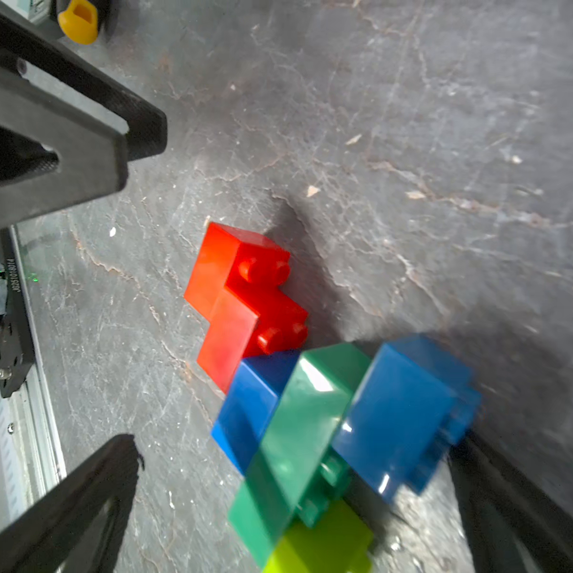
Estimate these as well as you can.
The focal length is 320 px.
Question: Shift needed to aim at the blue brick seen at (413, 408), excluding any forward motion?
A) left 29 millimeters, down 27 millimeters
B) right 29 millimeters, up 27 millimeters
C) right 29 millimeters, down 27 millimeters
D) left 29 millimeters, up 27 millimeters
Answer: B)

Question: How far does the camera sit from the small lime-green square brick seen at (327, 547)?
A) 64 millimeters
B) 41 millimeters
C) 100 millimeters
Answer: C)

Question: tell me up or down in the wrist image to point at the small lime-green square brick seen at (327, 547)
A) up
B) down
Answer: B)

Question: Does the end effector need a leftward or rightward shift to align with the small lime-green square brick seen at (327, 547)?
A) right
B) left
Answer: A)

